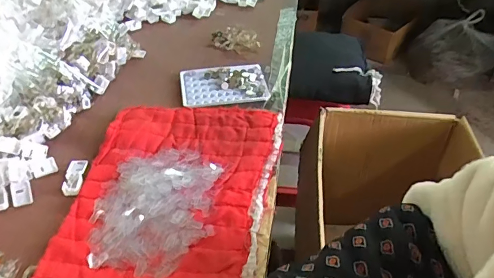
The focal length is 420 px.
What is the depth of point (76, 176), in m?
0.510
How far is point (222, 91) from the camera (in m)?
0.648
